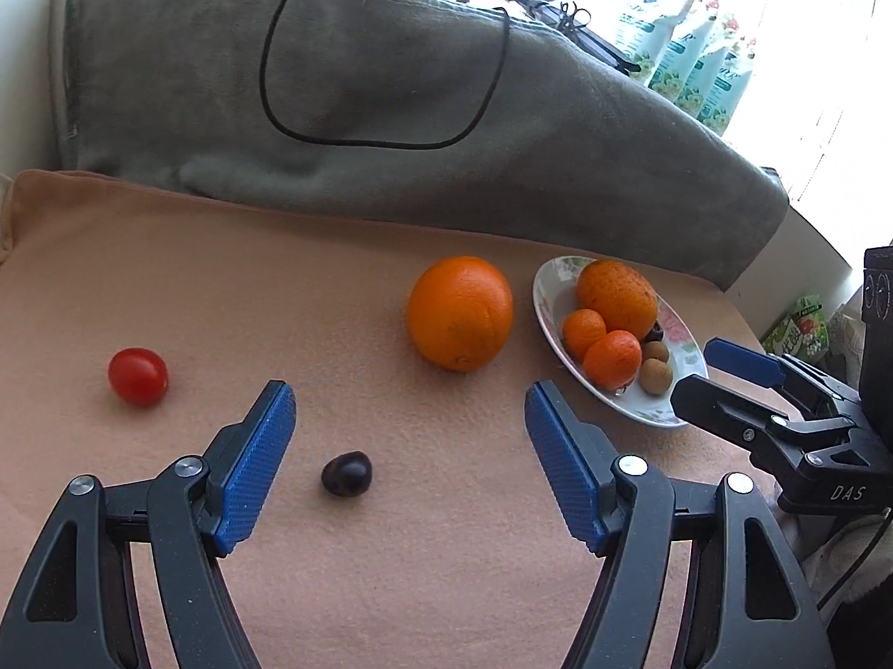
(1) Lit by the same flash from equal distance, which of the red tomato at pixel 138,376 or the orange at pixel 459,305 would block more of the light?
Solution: the orange
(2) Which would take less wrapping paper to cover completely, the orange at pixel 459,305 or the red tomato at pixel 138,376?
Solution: the red tomato
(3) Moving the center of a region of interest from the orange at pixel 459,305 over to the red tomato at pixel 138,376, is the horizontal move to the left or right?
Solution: left
